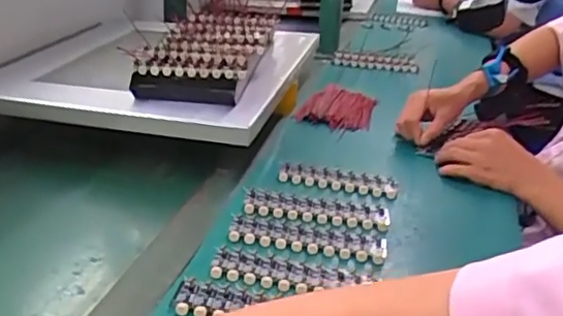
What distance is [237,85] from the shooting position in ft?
2.524

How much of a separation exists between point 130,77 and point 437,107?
0.403 metres

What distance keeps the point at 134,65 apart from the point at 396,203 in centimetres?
37.8

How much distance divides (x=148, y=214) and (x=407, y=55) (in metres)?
0.636

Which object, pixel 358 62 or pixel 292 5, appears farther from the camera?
pixel 292 5

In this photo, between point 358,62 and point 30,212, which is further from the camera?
point 358,62

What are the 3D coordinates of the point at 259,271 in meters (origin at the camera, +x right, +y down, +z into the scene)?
(-0.020, 0.104, 0.554)

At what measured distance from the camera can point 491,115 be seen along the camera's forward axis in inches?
36.81

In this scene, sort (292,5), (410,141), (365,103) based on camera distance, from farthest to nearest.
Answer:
(292,5)
(365,103)
(410,141)

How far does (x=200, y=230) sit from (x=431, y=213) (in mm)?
260

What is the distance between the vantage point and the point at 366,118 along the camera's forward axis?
3.033 feet

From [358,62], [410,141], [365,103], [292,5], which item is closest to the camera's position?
[410,141]

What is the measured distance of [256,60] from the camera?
0.878 metres

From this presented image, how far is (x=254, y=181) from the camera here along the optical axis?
0.715 metres

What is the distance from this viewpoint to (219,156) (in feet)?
2.433

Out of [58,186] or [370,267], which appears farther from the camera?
[58,186]

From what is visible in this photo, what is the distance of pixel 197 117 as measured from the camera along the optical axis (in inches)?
28.97

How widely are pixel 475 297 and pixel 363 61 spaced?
3.260 ft

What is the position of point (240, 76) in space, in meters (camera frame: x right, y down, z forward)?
(-0.053, -0.100, 0.768)

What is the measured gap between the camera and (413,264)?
1.995 ft

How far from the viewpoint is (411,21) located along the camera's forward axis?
1.592m

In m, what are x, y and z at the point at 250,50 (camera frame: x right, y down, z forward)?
(-0.047, -0.155, 0.899)

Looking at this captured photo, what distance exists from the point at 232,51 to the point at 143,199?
0.252 metres
